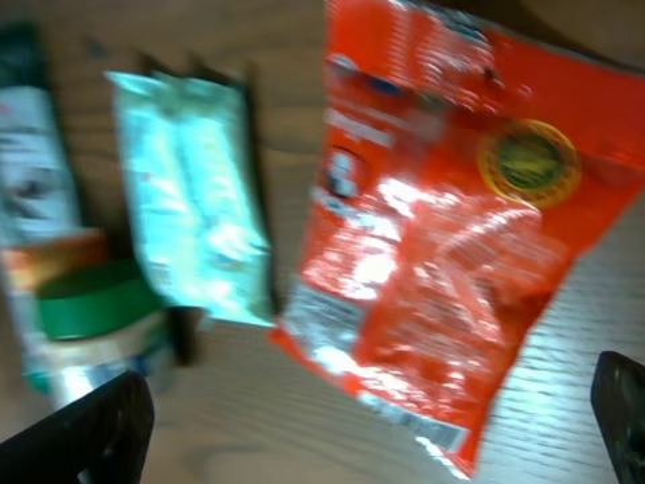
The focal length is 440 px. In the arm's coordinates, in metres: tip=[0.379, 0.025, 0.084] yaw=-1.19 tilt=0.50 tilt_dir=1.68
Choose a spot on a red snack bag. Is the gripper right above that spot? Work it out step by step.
Red snack bag: at (501, 141)
Where the gripper would land: (452, 292)
Offset right in the image ≈ 0.012 m
Offset up in the image ≈ 0.050 m
Image right, in the arm's axes = (cos(yaw), sin(yaw)) = (cos(-1.19), sin(-1.19)) = (0.372, -0.928)
Image up, in the arm's axes = (-sin(yaw), cos(yaw)) = (0.928, 0.372)
Move = offset right × image right + offset up × image up = 0.012 × (0.372, -0.928) + 0.050 × (0.928, 0.372) = (0.051, 0.007) m
Target = tip + move = (0.379, 0.025) + (0.051, 0.007) = (0.430, 0.032) m
Length of the move = √(0.051² + 0.007²) = 0.051 m
Lined up (within 0.02 m)? 0.051 ≥ 0.02, so no
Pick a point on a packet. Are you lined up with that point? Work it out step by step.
Packet: at (202, 248)
Where the gripper would land: (452, 292)
Offset right in the image ≈ -0.131 m
Offset up in the image ≈ -0.008 m, ignoring height (the point only appears above the landing spot because of the viewpoint)
Image right, in the arm's axes = (cos(yaw), sin(yaw)) = (cos(-1.19), sin(-1.19)) = (0.372, -0.928)
Image up, in the arm's axes = (-sin(yaw), cos(yaw)) = (0.928, 0.372)
Move = offset right × image right + offset up × image up = -0.131 × (0.372, -0.928) + (-0.008) × (0.928, 0.372) = (-0.056, 0.119) m
Target = tip + move = (0.379, 0.025) + (-0.056, 0.119) = (0.323, 0.144) m
Length of the move = √((-0.056)² + 0.119²) = 0.132 m
Lined up (within 0.02 m)? 0.132 ≥ 0.02, so no
